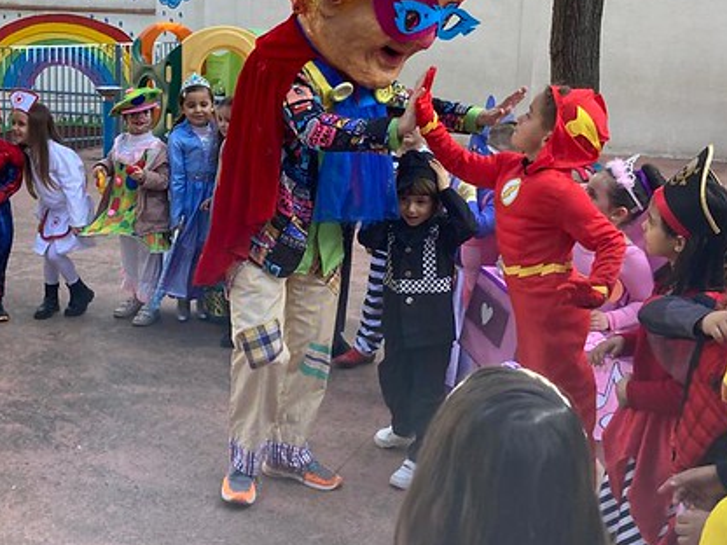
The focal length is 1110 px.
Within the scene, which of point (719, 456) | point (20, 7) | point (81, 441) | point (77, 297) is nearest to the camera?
point (719, 456)

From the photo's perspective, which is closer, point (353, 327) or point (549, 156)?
point (549, 156)

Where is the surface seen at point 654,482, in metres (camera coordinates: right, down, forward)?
(0.80, 0.58, 3.16)

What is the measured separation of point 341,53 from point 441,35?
0.42 meters

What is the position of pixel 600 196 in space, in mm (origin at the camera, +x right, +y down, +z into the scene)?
(936, -304, 4450)

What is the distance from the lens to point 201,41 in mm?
6950

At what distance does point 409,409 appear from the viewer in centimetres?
456

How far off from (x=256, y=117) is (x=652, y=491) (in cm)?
179

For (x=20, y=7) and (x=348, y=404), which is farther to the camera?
(x=20, y=7)

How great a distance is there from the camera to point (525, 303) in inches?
153

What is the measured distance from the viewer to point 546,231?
12.4ft

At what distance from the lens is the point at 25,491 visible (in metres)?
4.22

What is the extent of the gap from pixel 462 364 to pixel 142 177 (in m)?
2.28

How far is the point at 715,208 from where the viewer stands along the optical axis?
3.20m

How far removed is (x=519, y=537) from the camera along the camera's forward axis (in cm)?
160

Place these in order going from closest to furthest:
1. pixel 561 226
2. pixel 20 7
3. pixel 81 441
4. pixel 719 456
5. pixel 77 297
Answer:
pixel 719 456 < pixel 561 226 < pixel 81 441 < pixel 77 297 < pixel 20 7

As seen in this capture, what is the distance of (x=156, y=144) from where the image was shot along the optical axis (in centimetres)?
635

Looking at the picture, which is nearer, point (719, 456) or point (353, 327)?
point (719, 456)

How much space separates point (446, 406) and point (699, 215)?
1.72m

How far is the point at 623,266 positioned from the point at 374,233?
98 centimetres

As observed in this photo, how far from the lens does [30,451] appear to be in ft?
15.1

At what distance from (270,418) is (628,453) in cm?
149

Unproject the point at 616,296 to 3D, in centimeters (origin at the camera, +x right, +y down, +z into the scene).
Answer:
(90, 8, 405)
